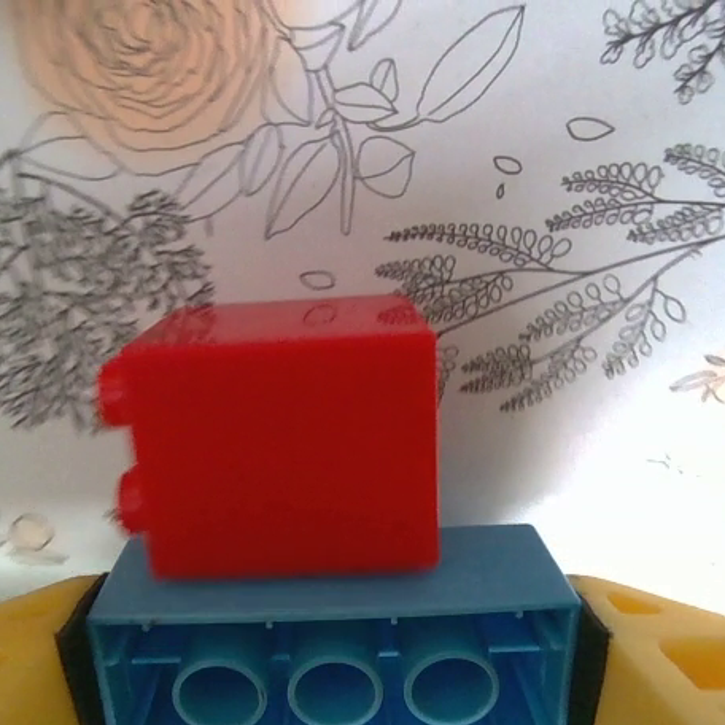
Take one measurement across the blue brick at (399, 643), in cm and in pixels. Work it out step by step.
Real size ~ 6.3 cm
Opposite edges: (89, 643), (577, 643)
Size in the image = 577 - 89 = 488 px
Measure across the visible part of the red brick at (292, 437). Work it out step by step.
Real size ~ 3.8 cm
Opposite edges: (132, 443), (435, 432)
Size in the image = sqrt((435 - 132)**2 + (443 - 432)**2) = 303 px
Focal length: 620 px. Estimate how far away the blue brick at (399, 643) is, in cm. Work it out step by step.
Depth = focal length * real size / size in the image = 620 * 6.3 / 488 = 8.0 cm
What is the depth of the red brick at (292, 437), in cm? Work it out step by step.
Depth = focal length * real size / size in the image = 620 * 3.8 / 303 = 7.8 cm
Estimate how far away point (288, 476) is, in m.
0.078
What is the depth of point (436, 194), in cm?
9.8
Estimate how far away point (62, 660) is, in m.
0.073
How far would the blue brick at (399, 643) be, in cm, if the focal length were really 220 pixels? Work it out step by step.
Depth = focal length * real size / size in the image = 220 * 6.3 / 488 = 2.8 cm
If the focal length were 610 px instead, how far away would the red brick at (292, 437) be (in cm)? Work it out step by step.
Depth = focal length * real size / size in the image = 610 * 3.8 / 303 = 7.7 cm
